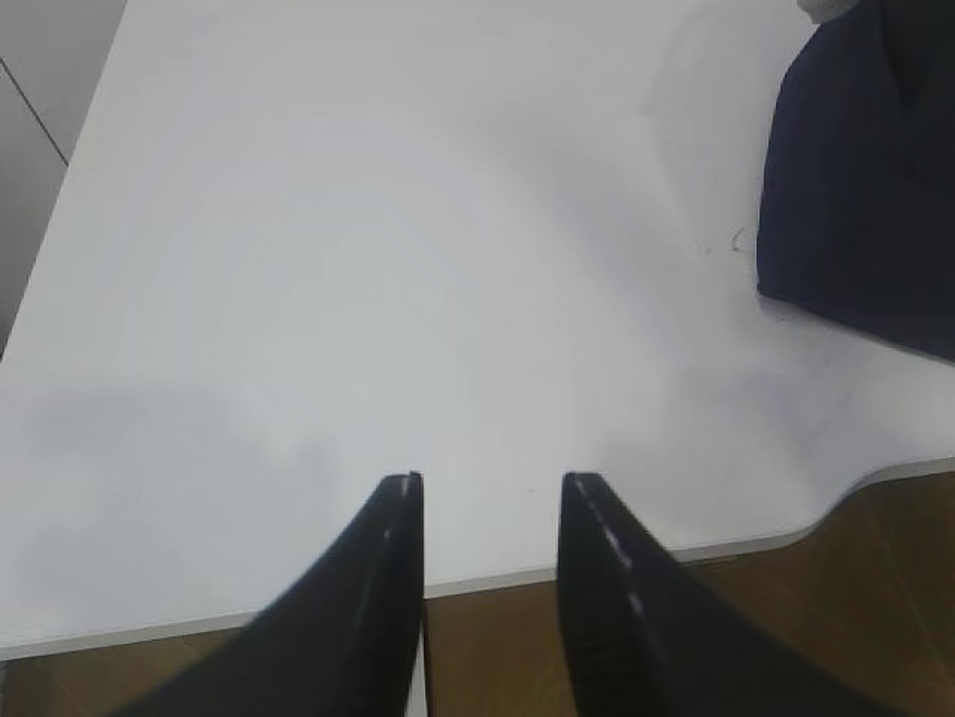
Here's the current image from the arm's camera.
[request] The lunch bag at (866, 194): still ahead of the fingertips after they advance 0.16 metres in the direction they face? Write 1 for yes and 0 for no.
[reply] 1
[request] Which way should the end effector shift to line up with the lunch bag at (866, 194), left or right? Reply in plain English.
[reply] To grasp the lunch bag at (866, 194), the jaws have to slide right.
